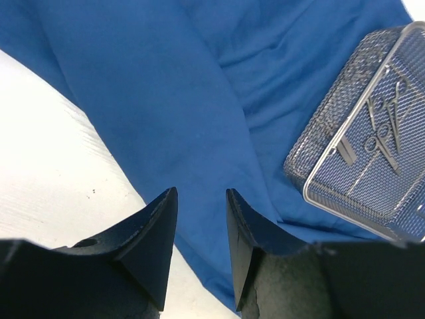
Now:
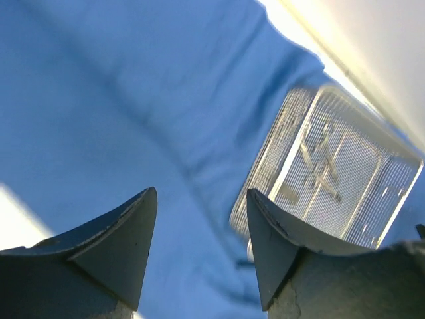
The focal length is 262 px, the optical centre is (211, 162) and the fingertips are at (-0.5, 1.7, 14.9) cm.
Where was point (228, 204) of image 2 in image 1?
[284, 148]
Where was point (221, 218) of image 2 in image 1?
[274, 161]
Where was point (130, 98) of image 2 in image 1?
out of view
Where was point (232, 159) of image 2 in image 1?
[295, 97]
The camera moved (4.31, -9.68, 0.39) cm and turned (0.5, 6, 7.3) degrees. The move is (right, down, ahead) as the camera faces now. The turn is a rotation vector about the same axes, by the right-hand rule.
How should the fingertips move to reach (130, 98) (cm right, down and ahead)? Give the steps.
In image 1: out of view, so can't triangulate
Estimated depth ≈ 28.2 cm
Right of the camera = (x - centre x) × depth / focal length = (130 - 211) × 28.2 / 262 = -8.7 cm
Down from the camera = (y - centre y) × depth / focal length = (98 - 162) × 28.2 / 262 = -6.9 cm
From the fingertips = (right, down, depth) - fingertips = (-8.7, -6.9, 28.2) - (-0.5, 1.7, 14.9) = (-8.2, -8.6, 13.3) cm
Is that point where the fingertips would close? no
